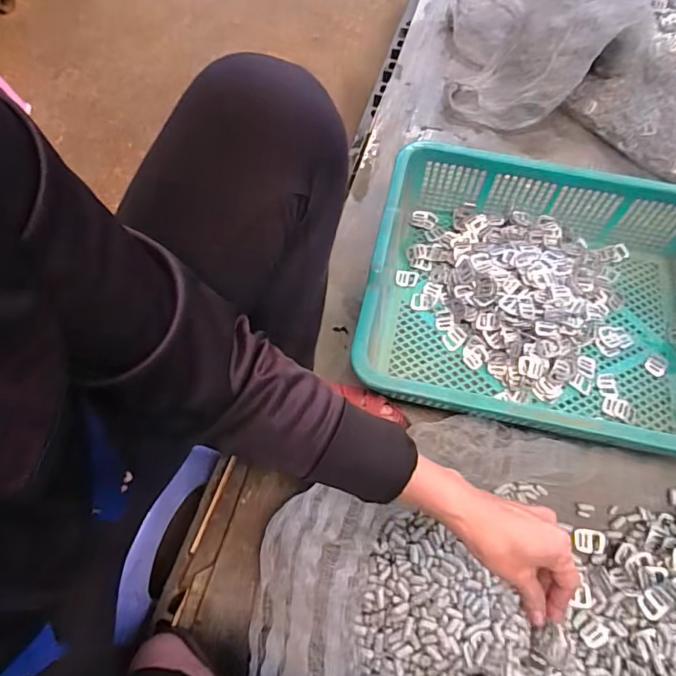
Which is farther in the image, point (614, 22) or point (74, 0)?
point (74, 0)

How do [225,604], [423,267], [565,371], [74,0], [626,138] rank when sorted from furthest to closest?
[74,0] → [626,138] → [423,267] → [565,371] → [225,604]

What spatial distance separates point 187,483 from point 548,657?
41.5 centimetres

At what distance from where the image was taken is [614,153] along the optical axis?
2.685ft

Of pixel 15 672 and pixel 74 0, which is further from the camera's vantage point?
pixel 74 0

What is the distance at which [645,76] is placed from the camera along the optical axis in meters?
0.802

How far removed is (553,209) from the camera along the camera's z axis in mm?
690

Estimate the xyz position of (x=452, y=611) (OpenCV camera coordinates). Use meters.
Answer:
(0.120, 0.279, 0.486)

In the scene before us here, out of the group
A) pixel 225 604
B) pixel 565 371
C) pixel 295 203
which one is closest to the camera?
pixel 295 203

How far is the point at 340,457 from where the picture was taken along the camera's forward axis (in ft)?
1.195

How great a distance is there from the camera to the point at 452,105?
842 millimetres

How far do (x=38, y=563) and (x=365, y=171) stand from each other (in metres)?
0.717

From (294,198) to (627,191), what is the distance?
0.574m

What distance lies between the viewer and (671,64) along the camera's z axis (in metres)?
0.794

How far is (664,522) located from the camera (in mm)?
559

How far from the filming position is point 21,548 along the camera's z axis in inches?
9.51

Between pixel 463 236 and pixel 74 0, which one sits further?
pixel 74 0

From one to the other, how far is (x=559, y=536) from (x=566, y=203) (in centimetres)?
50.7

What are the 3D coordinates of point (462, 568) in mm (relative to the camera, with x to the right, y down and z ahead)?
(136, 246, 507)

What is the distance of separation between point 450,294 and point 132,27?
1.216m

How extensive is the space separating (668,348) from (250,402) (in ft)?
2.068

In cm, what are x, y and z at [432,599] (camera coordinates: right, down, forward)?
(10.1, 27.1, 49.4)

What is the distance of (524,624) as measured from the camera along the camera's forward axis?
0.495m
